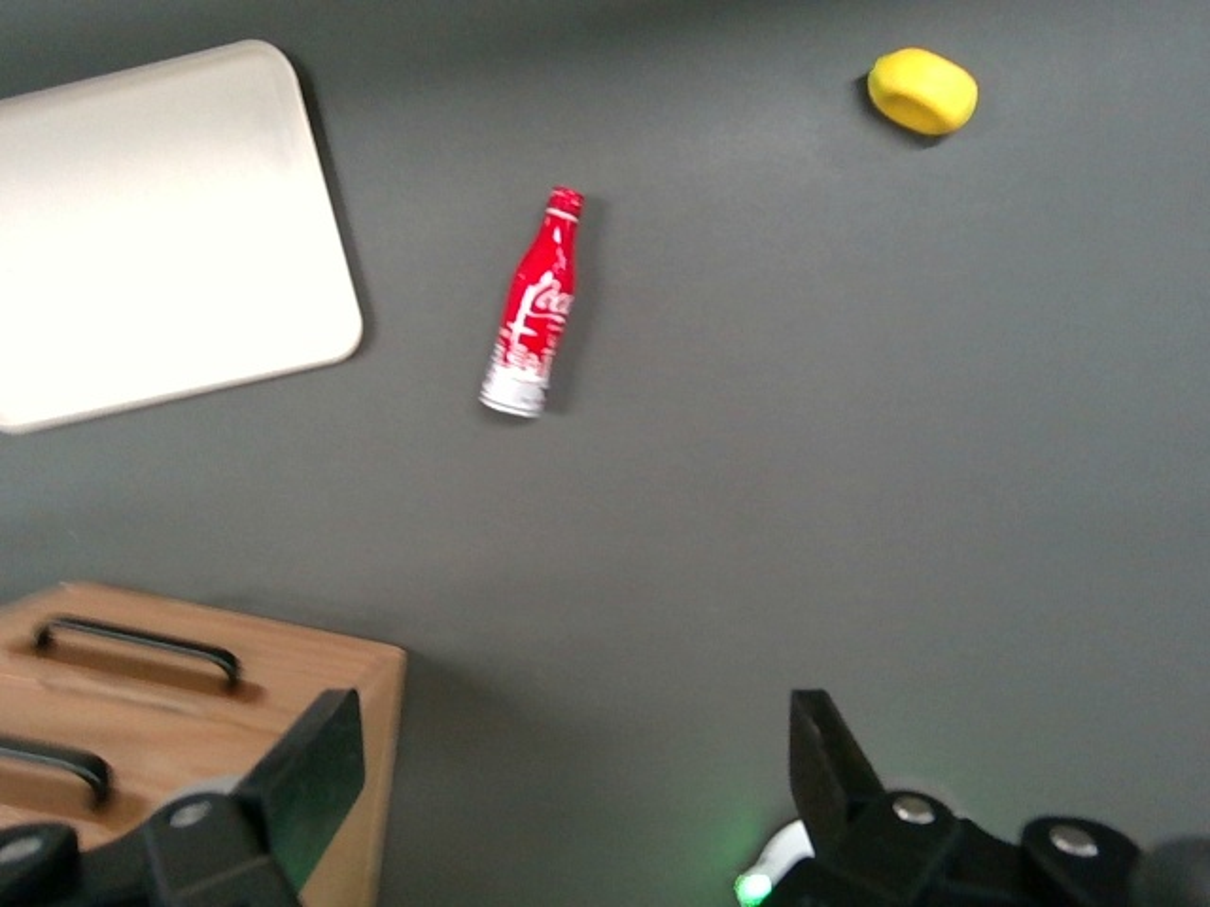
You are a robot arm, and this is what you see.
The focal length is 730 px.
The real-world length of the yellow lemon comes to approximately 8.6 cm.
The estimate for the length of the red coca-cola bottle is 18.8 cm.
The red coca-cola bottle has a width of 4.9 cm.
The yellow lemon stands 4.4 cm high.
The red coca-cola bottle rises 5.0 cm from the table.
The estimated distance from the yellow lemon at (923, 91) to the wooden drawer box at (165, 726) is 71.7 cm.
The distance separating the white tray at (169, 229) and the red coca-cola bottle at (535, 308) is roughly 33.4 cm.
